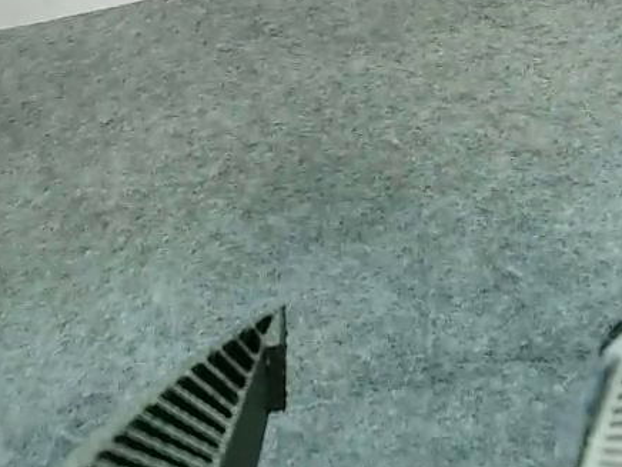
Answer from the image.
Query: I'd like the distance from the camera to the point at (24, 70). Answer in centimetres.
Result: 37.8 cm.
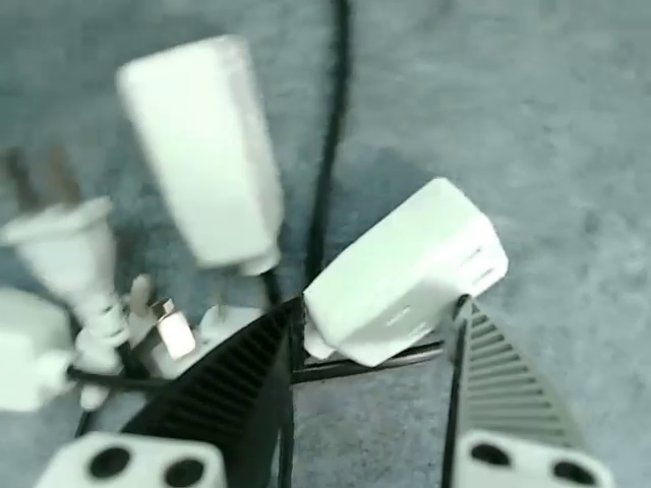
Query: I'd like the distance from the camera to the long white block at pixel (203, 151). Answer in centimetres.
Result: 9.6 cm.
